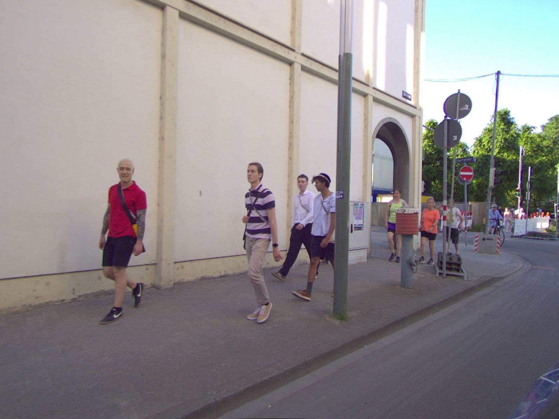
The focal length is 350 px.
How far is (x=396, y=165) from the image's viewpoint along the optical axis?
1148 centimetres

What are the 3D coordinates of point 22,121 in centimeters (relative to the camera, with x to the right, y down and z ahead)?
(-301, -99, 399)

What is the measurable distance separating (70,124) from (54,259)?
1642 millimetres

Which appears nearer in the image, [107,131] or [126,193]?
[126,193]

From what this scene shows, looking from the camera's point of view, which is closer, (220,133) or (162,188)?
(162,188)

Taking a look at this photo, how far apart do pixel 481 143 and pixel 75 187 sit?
36.0 meters

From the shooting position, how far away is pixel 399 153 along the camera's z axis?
434 inches

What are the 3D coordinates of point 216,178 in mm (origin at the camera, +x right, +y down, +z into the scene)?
(-1089, -510, 5904)

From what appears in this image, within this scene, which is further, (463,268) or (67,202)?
(463,268)

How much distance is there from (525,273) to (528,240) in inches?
392

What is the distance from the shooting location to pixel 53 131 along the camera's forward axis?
166 inches

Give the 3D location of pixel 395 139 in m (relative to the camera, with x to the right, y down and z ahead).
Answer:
(3.72, -2.19, 11.22)

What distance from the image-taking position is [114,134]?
4727 mm

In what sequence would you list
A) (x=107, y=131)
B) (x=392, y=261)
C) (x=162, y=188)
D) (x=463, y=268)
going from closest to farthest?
(x=107, y=131) < (x=162, y=188) < (x=463, y=268) < (x=392, y=261)

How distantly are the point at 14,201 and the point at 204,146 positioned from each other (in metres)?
2.71

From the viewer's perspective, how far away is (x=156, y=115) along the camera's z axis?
5134mm

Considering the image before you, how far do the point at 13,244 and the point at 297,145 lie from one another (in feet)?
16.3

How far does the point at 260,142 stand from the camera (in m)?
6.58

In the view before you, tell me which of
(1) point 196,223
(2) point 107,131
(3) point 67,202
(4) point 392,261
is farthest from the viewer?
(4) point 392,261

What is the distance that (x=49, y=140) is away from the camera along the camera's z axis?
165 inches

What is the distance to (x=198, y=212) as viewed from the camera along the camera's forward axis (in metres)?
5.67

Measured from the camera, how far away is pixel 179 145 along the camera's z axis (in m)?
5.41

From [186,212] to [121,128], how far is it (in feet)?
5.04
